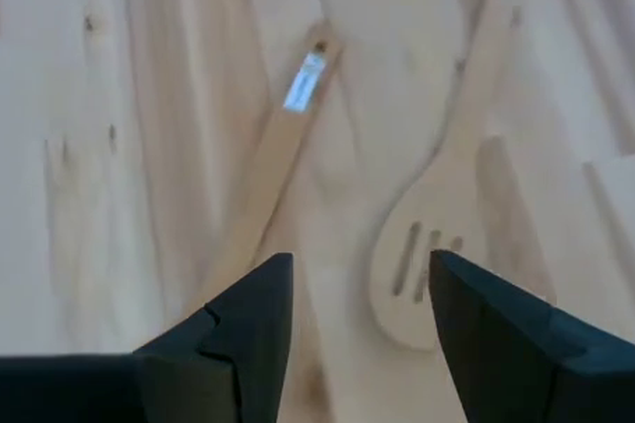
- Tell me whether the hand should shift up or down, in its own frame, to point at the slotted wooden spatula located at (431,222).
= down
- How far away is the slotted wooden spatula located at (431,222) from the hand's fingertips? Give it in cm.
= 15.5
